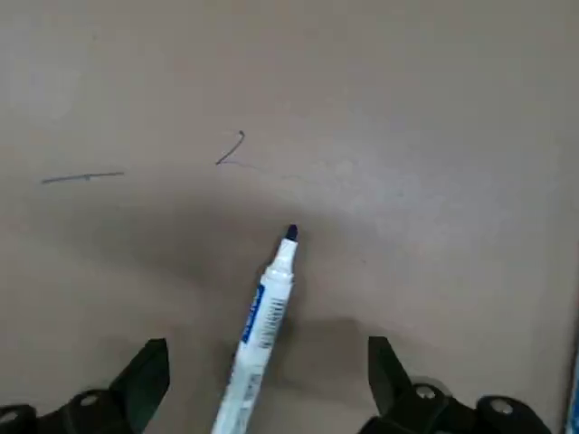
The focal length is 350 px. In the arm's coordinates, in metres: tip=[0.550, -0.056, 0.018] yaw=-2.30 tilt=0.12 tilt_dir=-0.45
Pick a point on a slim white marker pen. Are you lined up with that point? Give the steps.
Slim white marker pen: at (258, 347)
Spot straight below the gripper: (272, 336)
Gap right in the picture ≈ -0.006 m
Gap up in the picture ≈ -0.005 m
Picture right, in the arm's axes = (cos(yaw), sin(yaw)) = (cos(-2.30), sin(-2.30)) = (-0.666, -0.746)
Picture up, in the arm's axes = (-sin(yaw), cos(yaw)) = (0.746, -0.666)
Move = gap right × picture right + gap up × picture up = -0.006 × (-0.666, -0.746) + (-0.005) × (0.746, -0.666) = (0.000, 0.008) m
Goal = tip + move = (0.550, -0.056) + (0.000, 0.008) = (0.550, -0.048) m
Distance to move = √(0.000² + 0.008²) = 0.008 m
Lined up (within 0.02 m)? 0.008 < 0.02, so yes
